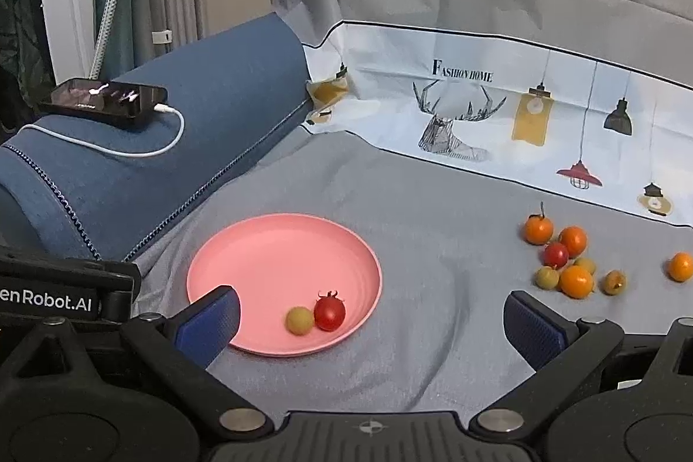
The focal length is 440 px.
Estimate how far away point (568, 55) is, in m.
0.70
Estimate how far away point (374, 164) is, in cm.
67.0
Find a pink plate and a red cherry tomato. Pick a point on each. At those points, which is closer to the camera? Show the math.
Pink plate: at (272, 255), depth ≈ 48.1 cm
Red cherry tomato: at (330, 312), depth ≈ 40.1 cm
Depths: 40.1 < 48.1
Closer to the camera: red cherry tomato
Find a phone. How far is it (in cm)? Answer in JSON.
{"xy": [105, 100], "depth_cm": 42.7}
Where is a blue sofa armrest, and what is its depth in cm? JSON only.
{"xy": [154, 161], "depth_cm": 43.6}
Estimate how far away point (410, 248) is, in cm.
52.2
